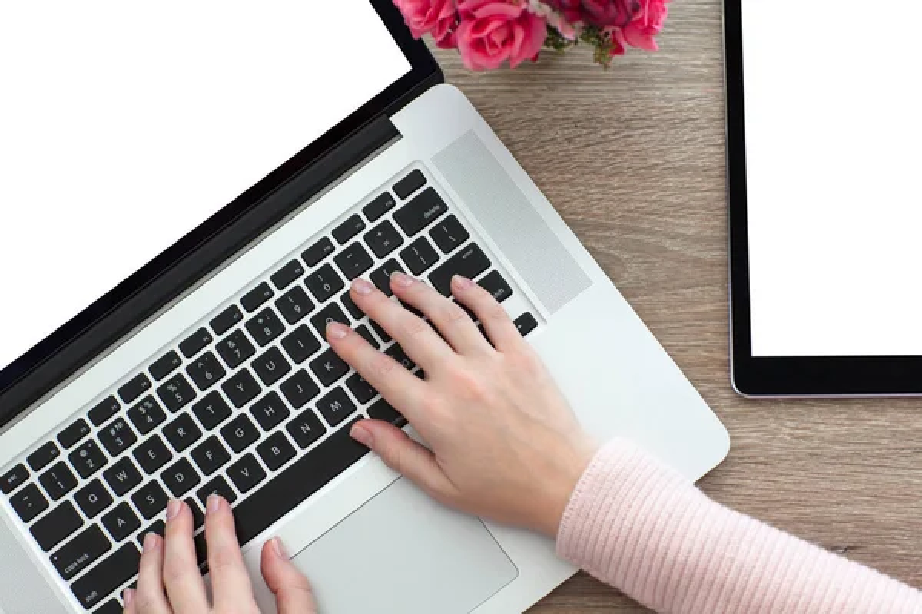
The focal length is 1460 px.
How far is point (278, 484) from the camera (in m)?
0.752
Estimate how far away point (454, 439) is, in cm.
75.2
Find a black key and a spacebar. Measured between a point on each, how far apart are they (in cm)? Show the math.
Black key: at (461, 267), depth ≈ 76.4 cm
Spacebar: at (297, 484), depth ≈ 75.2 cm
Offset across the image ≈ 14.0 cm
Depth offset = 76.4 − 75.2 = 1.2 cm
Straight-line distance = √(offset across the image² + depth offset²) = √(14.0² + 1.2²) = 14.1 cm
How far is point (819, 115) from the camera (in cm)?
78.2
